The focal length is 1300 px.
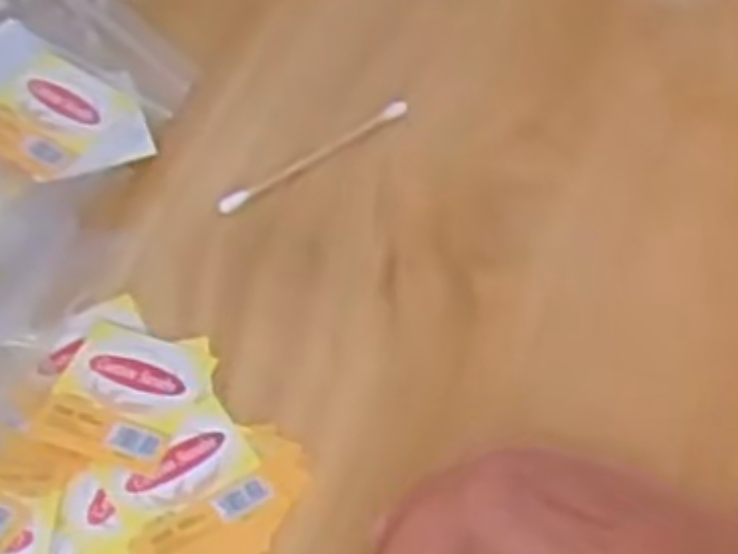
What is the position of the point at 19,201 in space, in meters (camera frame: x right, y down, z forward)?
(-0.109, -0.024, 0.411)

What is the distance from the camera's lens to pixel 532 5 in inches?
18.55

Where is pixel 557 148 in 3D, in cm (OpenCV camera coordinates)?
(6.2, -4.2, 42.9)

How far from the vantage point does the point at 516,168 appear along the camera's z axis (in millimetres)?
425

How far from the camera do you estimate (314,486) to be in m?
0.354

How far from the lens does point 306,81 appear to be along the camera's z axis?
0.452m

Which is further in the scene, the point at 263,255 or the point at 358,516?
the point at 263,255

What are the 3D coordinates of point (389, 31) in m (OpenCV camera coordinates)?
(0.007, -0.088, 0.468)

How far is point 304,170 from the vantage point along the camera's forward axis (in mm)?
430

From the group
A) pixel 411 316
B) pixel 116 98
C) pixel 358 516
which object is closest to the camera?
pixel 358 516

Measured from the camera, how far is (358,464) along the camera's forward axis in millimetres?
356

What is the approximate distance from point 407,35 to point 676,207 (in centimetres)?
12.0

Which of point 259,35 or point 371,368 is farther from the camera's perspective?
point 259,35

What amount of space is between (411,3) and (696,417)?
0.653 feet

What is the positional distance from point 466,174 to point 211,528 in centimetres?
14.5

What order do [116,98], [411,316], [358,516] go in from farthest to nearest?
[116,98]
[411,316]
[358,516]

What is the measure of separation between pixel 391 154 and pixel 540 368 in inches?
3.95

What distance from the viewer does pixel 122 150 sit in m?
0.428

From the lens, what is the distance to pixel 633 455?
1.132 ft

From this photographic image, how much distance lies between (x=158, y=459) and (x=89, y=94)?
0.464ft

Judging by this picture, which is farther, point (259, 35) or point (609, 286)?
point (259, 35)

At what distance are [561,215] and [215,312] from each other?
0.369 feet

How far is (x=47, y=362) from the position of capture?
39.0 centimetres
